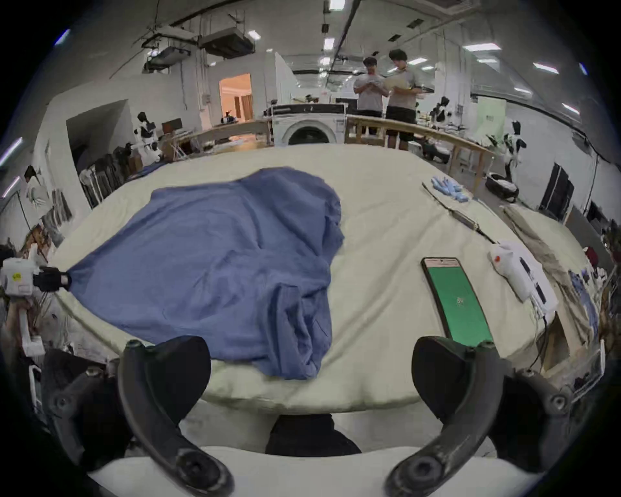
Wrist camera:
The surface at (221, 339) appears at a camera distance of 16.7 cm.
From the look of it, the surface at (219, 121) is 486.2 cm from the camera.
Measured from the camera, the surface at (224, 356) is 15.6 cm away.
The photo places the surface at (312, 398) at a depth of 13.4 cm.
From the camera's viewpoint, the farther of the surface at (395, 348) and the surface at (239, 110) is the surface at (239, 110).
Seen from the camera, the surface at (261, 372) lies at a depth of 15.2 cm.
